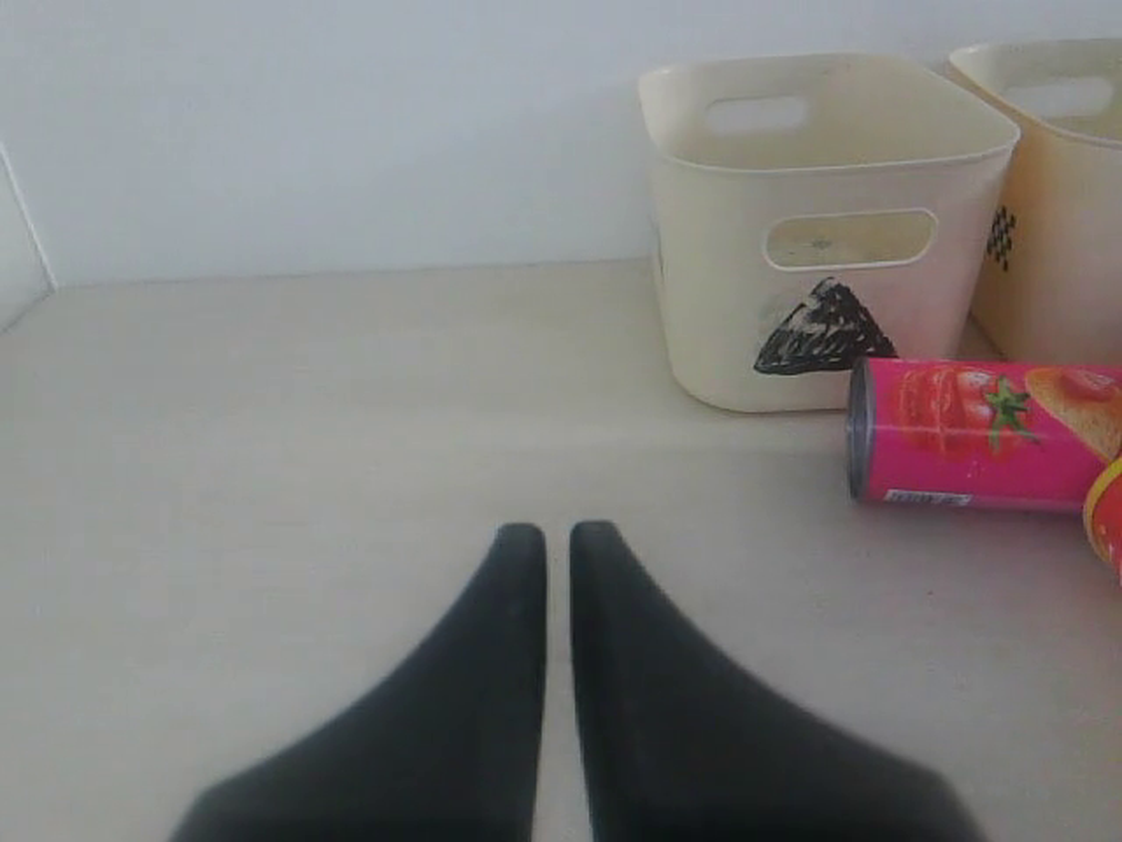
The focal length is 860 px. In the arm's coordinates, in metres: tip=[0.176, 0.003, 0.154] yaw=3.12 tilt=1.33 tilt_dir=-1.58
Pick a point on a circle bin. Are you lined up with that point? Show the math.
Circle bin: at (828, 185)
Spot straight below the gripper: below the picture
Error right in the picture ~ 0.120 m
Error up in the picture ~ 0.300 m
Picture right, in the arm's axes = (cos(yaw), sin(yaw)) = (cos(3.12), sin(3.12)) = (-1.000, 0.022)
Picture up, in the arm's axes = (-sin(yaw), cos(yaw)) = (-0.022, -1.000)
Move = error right * picture right + error up * picture up = 0.120 * (-1.000, 0.022) + 0.300 * (-0.022, -1.000) = (-0.127, -0.297) m
Target = tip + move = (0.176, 0.003) + (-0.127, -0.297) = (0.049, -0.294) m
Distance to move = sqrt((-0.127)**2 + (-0.297)**2) = 0.323 m
Lined up (within 0.02 m)? 0.323 >= 0.02, so no
